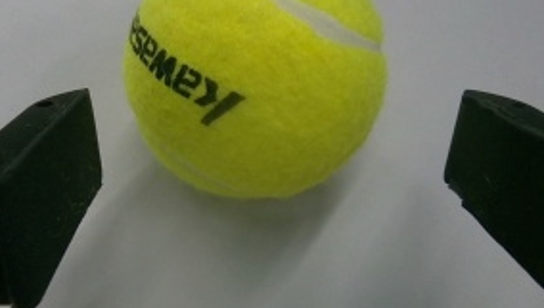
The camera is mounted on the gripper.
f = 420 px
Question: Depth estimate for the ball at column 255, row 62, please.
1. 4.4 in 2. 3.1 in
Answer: 2.

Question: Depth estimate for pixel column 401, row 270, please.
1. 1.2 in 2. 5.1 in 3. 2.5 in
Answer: 2.

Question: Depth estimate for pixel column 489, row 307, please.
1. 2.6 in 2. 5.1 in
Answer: 2.

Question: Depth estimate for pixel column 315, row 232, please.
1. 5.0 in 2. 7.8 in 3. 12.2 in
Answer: 1.

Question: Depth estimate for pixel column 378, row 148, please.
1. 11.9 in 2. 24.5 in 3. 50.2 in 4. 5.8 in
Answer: 4.

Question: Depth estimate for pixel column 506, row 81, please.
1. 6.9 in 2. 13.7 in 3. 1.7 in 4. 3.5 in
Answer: 1.

